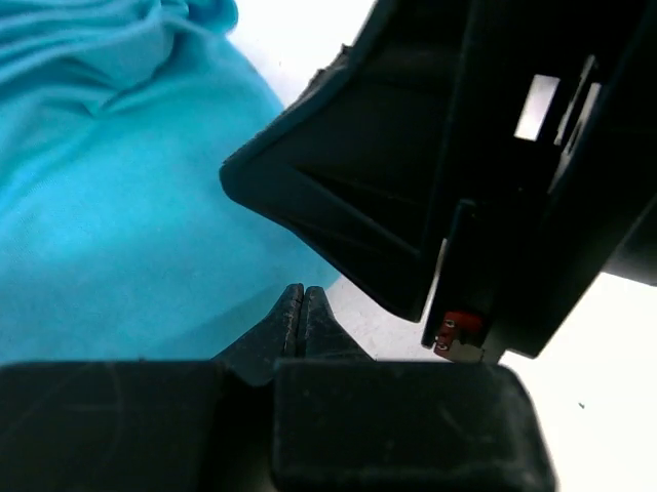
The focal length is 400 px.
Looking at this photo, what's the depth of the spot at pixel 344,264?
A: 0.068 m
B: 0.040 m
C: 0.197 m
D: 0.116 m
D
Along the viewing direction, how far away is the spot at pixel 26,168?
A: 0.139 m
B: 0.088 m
A
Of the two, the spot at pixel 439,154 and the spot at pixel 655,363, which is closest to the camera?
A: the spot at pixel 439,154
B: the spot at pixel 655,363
A
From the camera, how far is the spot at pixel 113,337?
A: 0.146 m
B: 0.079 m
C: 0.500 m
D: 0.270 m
A
